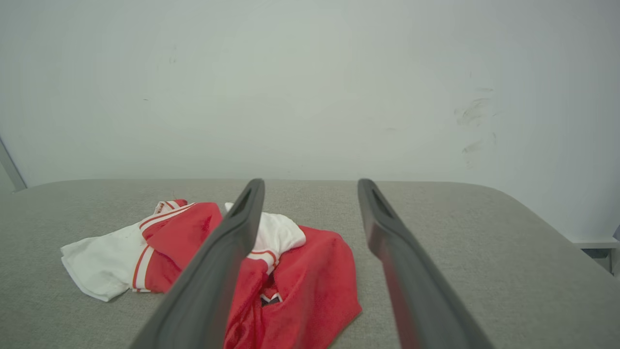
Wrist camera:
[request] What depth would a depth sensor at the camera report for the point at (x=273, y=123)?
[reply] 24.5 in
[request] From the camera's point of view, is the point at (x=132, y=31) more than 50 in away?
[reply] no
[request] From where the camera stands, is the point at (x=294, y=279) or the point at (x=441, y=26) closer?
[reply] the point at (x=294, y=279)
